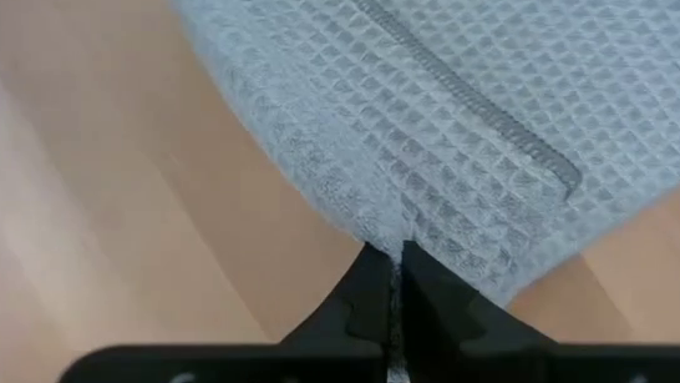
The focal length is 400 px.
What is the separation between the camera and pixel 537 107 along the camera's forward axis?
0.159 meters

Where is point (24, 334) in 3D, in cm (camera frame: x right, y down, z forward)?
(-16.2, 7.4, 21.4)

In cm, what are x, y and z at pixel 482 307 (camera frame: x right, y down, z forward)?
(2.5, 2.0, 6.8)

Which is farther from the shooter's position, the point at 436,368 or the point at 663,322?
the point at 663,322

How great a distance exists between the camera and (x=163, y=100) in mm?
200

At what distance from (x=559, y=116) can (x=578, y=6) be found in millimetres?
49

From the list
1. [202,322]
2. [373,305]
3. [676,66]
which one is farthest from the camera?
[202,322]

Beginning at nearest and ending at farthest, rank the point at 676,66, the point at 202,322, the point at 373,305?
the point at 373,305, the point at 676,66, the point at 202,322

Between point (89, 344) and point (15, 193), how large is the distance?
0.086 meters

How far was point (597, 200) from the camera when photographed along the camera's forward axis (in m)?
0.154

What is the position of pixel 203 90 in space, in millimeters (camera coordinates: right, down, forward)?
(-64, -48, 196)

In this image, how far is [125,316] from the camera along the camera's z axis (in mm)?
203

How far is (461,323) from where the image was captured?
0.208ft

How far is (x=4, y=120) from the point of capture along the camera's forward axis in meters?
0.216

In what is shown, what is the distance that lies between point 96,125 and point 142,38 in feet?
0.160

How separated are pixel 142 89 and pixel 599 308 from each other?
0.759ft

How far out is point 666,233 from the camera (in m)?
0.159

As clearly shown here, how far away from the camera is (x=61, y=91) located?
0.210 meters

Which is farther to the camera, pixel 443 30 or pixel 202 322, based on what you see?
pixel 202 322

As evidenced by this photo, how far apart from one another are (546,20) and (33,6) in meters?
0.246

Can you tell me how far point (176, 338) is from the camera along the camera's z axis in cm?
19.9

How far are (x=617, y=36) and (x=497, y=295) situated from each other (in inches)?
4.60

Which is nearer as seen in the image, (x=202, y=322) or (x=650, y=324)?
(x=650, y=324)
